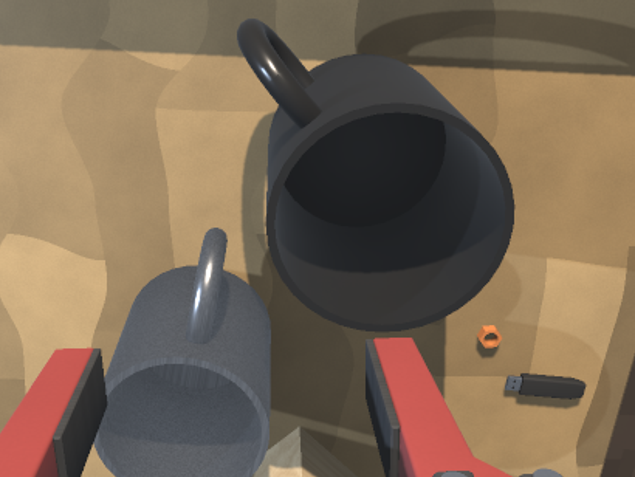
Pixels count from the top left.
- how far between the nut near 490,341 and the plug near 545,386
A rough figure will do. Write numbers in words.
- four centimetres
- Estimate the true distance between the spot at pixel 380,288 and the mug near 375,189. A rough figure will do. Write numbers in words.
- six centimetres
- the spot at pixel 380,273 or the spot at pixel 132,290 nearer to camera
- the spot at pixel 380,273
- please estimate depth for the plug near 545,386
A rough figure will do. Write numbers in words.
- thirty-seven centimetres
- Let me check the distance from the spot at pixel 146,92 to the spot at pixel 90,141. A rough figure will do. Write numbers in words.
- three centimetres
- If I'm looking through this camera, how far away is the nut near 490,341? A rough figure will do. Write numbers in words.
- thirty-seven centimetres
